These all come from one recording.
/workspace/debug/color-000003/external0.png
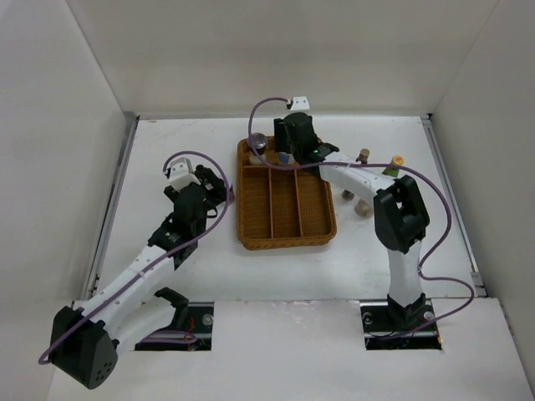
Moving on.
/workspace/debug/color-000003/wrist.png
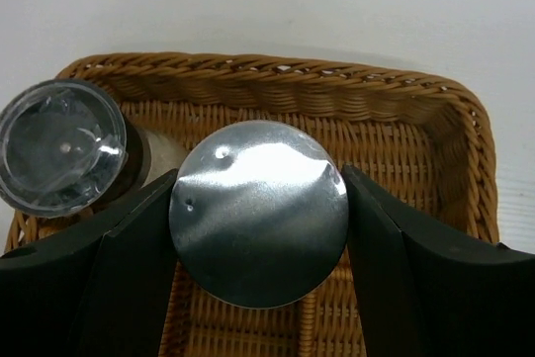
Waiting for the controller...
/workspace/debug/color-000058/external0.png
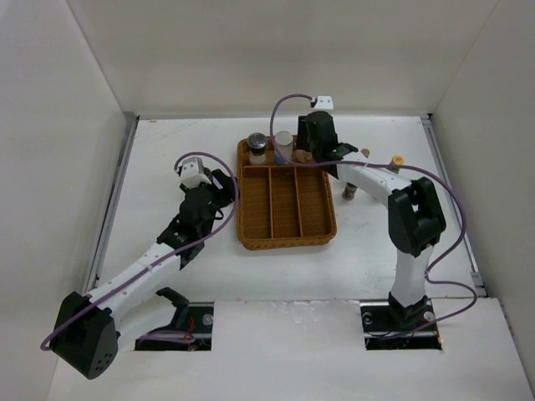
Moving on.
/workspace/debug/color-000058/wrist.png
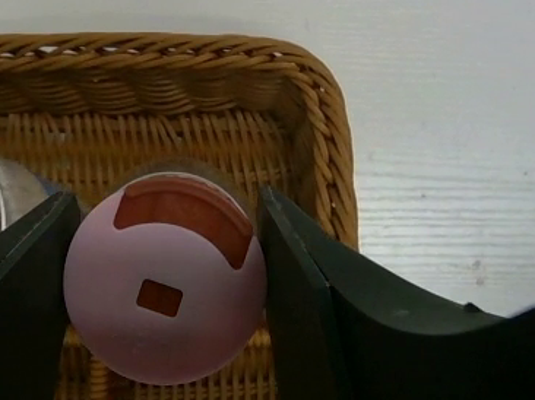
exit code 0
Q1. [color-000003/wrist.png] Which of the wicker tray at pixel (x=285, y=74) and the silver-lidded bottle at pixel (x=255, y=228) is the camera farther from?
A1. The wicker tray.

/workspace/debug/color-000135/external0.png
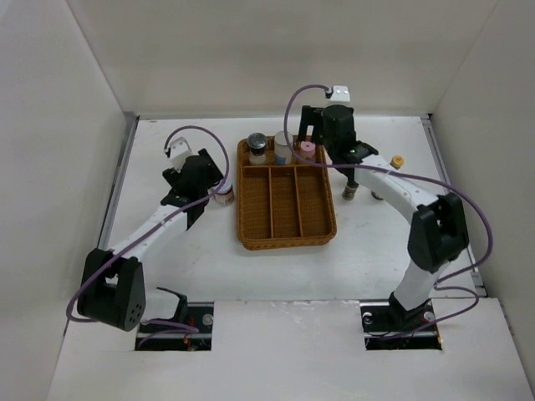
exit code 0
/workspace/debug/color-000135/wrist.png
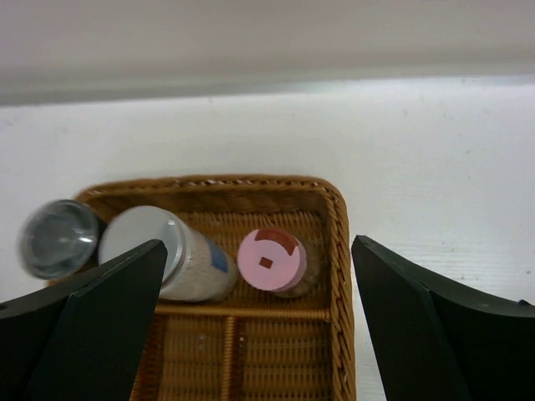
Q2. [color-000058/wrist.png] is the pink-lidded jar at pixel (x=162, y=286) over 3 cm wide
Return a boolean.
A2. True

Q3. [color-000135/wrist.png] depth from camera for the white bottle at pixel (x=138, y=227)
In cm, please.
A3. 21.8 cm.

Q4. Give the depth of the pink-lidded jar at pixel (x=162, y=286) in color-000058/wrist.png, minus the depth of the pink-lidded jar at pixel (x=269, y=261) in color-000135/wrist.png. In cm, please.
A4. -12.4 cm.

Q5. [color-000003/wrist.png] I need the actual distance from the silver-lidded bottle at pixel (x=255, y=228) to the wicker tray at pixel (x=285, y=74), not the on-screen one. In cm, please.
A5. 15.4 cm.

